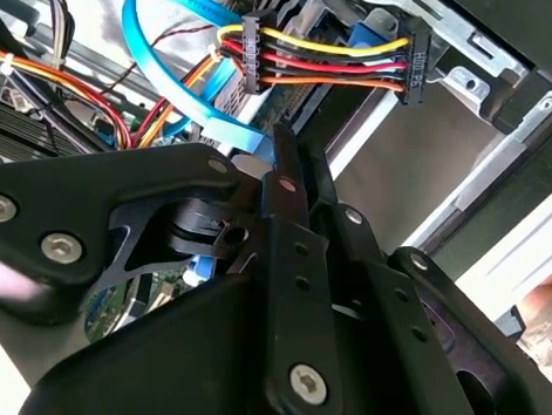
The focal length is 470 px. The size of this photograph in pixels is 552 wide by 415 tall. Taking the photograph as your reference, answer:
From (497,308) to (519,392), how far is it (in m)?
0.42

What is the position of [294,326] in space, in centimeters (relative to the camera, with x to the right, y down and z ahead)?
(0.3, 1.9, 7.4)

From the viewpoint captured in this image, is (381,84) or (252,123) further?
(252,123)

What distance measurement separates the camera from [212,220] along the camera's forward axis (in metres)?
0.11

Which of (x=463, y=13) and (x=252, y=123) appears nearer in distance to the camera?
(x=463, y=13)

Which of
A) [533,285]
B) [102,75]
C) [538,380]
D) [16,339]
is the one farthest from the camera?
[533,285]

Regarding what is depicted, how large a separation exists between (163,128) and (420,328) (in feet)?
0.67

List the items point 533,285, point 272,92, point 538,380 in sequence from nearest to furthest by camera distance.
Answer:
point 538,380
point 272,92
point 533,285

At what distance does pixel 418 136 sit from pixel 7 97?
248 millimetres

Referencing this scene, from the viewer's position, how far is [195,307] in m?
0.08

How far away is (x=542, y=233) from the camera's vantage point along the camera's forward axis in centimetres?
41.5

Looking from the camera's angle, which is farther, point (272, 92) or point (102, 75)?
point (102, 75)

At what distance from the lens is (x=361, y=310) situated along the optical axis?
0.307 ft

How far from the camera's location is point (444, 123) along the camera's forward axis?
0.21 meters

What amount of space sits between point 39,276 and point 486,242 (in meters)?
0.16

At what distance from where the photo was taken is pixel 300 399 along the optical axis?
63 mm

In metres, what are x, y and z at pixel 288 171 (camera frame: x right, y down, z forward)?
(0.003, -0.010, 0.128)

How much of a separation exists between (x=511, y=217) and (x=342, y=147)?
6.7 centimetres

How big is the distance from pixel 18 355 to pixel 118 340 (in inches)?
0.55

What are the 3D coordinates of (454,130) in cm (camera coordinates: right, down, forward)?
(7.6, -3.3, 20.1)

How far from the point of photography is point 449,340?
10.3 cm

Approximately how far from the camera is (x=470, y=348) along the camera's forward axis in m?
0.10

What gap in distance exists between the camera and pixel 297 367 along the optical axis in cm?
6.7
